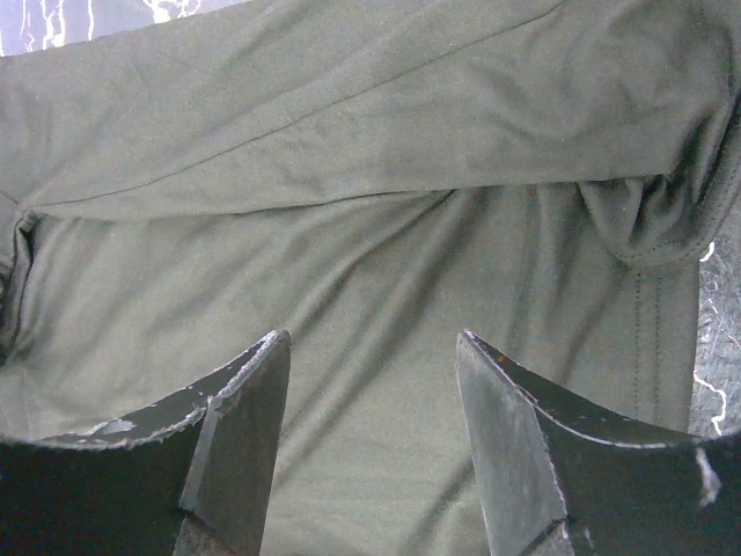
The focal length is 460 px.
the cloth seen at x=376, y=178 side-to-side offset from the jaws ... right by 0.3 centimetres
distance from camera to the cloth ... 20.8 centimetres
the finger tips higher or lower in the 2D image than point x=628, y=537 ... higher
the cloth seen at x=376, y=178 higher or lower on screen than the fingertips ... higher
